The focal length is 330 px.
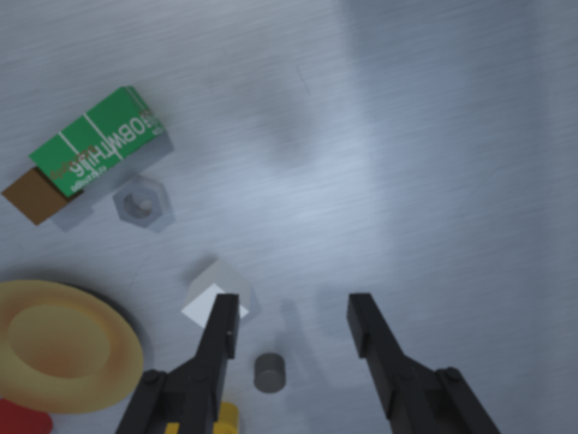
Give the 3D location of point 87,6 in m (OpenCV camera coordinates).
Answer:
(-0.125, -0.130, 0.196)

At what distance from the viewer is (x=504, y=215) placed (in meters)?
0.28

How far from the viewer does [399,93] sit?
0.754ft

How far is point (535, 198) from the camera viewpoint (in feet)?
0.89

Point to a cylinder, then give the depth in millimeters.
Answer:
(269, 373), 301 millimeters

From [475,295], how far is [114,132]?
0.33 meters

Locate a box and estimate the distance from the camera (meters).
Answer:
(97,141), 0.208 meters

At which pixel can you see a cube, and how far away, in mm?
[213,284], 241 mm

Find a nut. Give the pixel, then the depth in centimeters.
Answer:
(135, 210), 24.4 centimeters

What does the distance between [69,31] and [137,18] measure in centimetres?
4.5

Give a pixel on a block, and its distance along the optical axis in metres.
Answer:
(37, 196), 0.218 metres

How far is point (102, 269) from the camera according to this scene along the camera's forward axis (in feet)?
0.89

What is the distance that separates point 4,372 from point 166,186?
0.24 m

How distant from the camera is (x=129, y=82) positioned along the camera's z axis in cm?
21.5

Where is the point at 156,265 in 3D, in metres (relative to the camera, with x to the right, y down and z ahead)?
(-0.112, 0.041, 0.273)

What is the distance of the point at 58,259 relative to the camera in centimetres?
26.5

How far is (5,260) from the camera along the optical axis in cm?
26.2

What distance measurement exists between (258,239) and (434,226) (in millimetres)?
147

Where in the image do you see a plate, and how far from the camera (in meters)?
[48, 346], 0.296 meters

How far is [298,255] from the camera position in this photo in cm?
27.8
